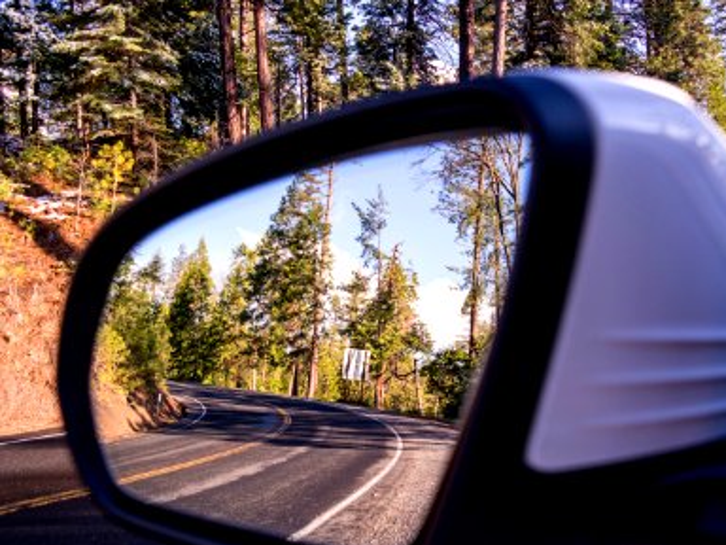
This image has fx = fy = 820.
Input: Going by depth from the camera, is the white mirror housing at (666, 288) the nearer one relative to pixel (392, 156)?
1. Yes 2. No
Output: 1
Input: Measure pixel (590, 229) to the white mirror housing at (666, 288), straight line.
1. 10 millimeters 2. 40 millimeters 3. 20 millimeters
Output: 2
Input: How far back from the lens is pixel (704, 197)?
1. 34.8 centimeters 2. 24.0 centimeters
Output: 1
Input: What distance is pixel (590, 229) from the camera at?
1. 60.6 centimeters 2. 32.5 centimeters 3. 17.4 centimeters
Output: 2
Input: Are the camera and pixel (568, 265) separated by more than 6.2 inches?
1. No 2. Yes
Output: 2
